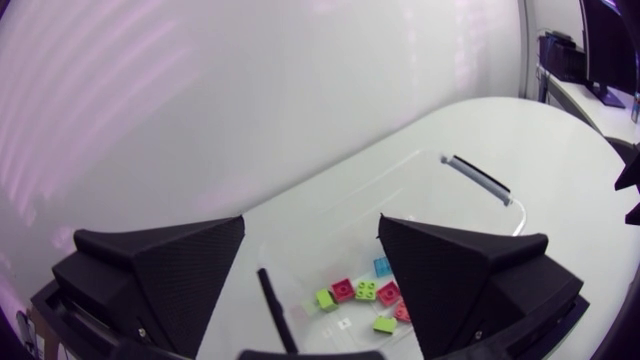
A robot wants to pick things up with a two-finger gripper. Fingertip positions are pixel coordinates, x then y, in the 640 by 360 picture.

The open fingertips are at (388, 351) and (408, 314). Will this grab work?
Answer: No

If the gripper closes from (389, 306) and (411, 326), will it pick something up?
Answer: No

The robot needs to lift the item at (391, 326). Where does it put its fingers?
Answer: [[376, 315], [396, 338]]

